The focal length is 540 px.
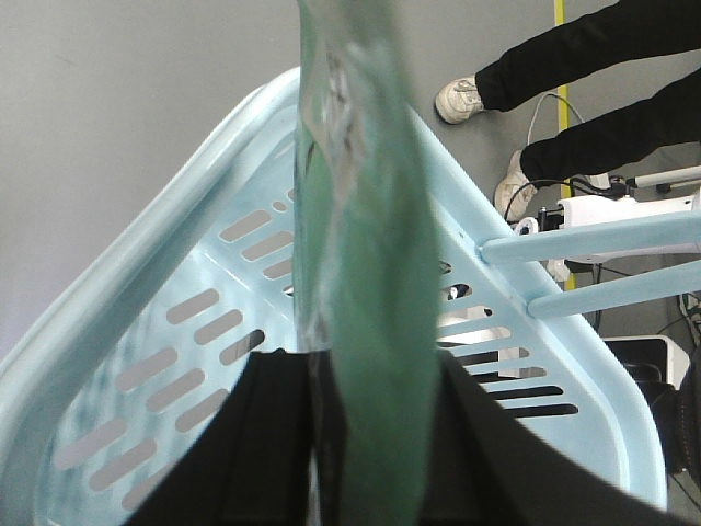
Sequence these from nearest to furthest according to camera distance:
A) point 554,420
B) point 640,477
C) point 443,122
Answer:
point 640,477, point 554,420, point 443,122

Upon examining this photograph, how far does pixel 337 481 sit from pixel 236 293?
0.27m

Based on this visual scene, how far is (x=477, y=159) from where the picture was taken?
1.68 metres

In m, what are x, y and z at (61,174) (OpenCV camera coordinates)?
(-0.489, -0.121, 0.920)

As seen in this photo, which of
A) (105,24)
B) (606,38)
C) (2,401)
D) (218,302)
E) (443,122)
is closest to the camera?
(2,401)

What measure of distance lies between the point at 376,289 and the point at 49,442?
0.469 ft

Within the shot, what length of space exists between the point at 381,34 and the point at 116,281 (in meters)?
0.16

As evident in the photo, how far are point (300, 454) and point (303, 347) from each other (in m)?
0.03

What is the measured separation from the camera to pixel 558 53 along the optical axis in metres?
1.34

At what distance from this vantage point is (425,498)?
7.3cm

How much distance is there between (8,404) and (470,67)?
168.6 cm

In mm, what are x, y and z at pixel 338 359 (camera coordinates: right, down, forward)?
(-2, 17, 81)

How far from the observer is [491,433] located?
3.12 inches

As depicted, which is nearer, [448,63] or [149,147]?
[149,147]

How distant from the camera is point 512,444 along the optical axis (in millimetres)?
77

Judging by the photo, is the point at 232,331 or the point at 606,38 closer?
the point at 232,331

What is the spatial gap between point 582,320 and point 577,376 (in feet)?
0.10

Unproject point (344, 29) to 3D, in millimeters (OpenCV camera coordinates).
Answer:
(-1, -40, 100)

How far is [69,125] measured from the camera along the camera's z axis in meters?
0.94

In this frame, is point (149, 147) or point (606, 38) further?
point (606, 38)

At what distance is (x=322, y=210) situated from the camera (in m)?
0.10

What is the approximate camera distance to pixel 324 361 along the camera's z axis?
0.09 meters

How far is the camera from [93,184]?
944mm
